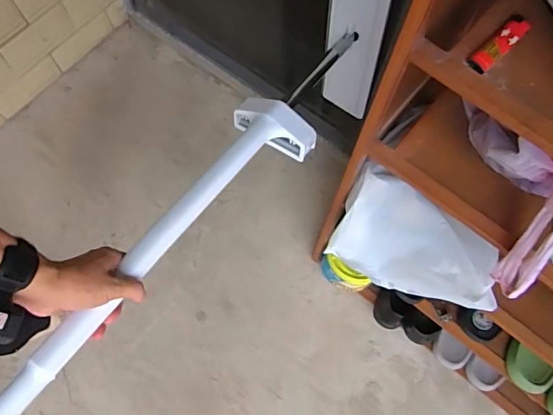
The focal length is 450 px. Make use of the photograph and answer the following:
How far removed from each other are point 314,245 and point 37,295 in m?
0.750

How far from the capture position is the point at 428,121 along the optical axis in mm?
613

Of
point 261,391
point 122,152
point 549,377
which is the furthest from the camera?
point 122,152

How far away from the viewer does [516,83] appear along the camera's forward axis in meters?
0.414

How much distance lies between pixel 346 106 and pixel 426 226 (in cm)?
44.9

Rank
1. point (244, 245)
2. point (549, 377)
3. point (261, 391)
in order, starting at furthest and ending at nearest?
point (244, 245)
point (261, 391)
point (549, 377)

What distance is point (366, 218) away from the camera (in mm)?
707

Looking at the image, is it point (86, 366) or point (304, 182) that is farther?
point (304, 182)

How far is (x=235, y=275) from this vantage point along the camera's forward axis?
1107mm

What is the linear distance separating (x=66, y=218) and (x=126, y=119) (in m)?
0.327

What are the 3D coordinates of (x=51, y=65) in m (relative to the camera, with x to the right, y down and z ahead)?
(-0.620, -0.392, 1.262)

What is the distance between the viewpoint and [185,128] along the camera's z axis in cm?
126.4

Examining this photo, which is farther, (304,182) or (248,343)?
(304,182)

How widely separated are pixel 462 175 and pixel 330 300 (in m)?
0.591

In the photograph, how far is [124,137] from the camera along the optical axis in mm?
1263

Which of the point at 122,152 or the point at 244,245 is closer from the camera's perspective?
the point at 244,245

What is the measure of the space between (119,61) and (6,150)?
398 mm

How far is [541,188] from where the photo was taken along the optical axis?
56.8 centimetres

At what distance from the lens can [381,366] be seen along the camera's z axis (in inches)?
41.47

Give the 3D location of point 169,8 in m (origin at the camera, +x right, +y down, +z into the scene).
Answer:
(-0.297, -0.553, 1.264)

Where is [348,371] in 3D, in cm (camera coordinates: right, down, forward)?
(16.8, 38.3, 104.6)

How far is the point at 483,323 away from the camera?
85.0 centimetres

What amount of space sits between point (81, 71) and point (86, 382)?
0.857 m
